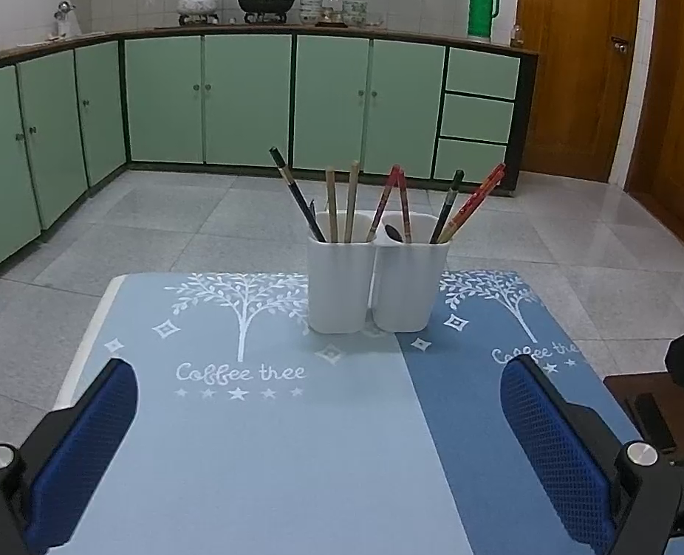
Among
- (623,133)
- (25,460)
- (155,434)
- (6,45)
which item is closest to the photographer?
(25,460)

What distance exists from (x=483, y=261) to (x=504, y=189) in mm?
764

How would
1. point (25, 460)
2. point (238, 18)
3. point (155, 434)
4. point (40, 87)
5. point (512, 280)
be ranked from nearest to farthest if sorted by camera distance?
point (25, 460)
point (155, 434)
point (512, 280)
point (40, 87)
point (238, 18)

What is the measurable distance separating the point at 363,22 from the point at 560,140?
1.549 metres

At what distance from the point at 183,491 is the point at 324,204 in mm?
1826

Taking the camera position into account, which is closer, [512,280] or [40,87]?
[512,280]

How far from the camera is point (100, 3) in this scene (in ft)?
7.425

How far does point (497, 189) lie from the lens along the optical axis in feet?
7.515

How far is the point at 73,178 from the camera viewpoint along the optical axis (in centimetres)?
176.6

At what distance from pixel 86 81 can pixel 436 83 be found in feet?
5.543

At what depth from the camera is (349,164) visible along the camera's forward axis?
2.283 m

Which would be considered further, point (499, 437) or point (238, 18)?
point (238, 18)

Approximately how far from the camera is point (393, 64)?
1.983 meters

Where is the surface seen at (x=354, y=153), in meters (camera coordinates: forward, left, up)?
(2.244, -0.069, 0.630)

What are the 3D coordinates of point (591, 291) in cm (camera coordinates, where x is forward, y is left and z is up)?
(158.3, -97.4, -7.8)

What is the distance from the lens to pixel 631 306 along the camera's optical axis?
151.0 centimetres

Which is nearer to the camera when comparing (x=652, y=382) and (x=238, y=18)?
(x=652, y=382)

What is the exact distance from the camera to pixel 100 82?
6.104 ft

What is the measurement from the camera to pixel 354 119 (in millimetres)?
2147

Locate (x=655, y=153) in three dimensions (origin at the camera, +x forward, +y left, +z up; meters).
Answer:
(2.438, -2.134, 0.763)

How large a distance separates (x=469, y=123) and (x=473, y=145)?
0.120 m

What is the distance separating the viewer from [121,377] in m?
0.103

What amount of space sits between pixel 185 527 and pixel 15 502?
295 mm
